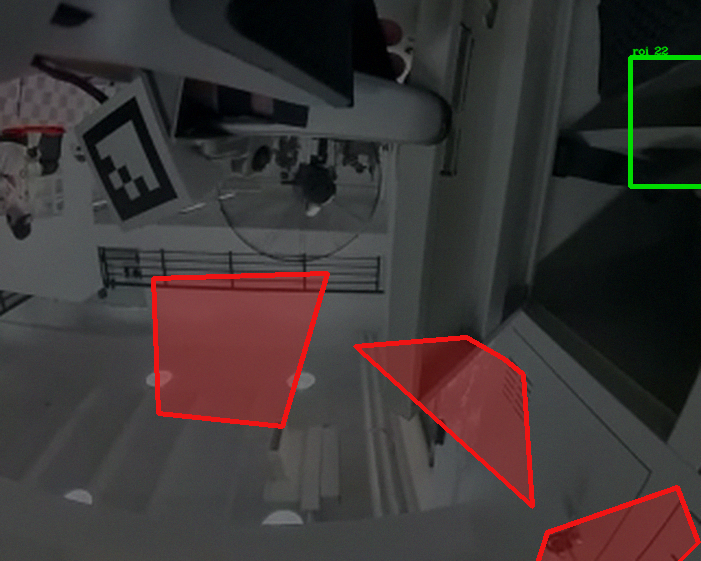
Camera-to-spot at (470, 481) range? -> 0.54 m
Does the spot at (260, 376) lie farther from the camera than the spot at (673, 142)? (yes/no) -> Yes
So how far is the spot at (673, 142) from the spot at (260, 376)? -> 7.00 m
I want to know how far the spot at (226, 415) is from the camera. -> 5.65 m
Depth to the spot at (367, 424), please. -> 4.94 m
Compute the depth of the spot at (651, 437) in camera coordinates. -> 0.16 m
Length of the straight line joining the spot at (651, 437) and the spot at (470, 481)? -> 0.47 m
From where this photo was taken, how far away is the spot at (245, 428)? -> 5.41 m
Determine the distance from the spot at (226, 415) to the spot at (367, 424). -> 2.45 m
